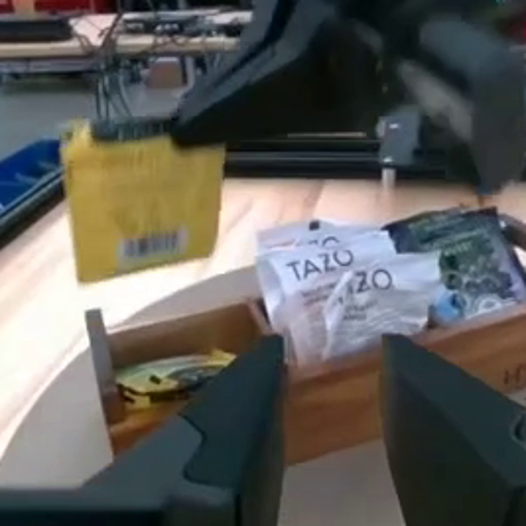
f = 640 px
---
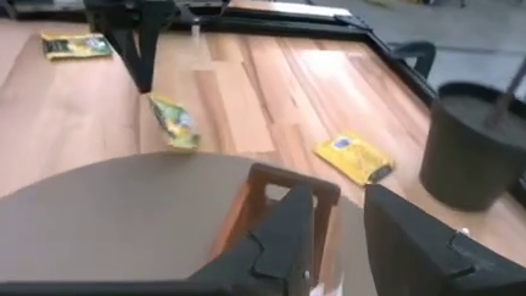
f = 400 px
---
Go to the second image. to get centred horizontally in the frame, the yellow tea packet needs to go left.
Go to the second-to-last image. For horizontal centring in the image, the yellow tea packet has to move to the right.
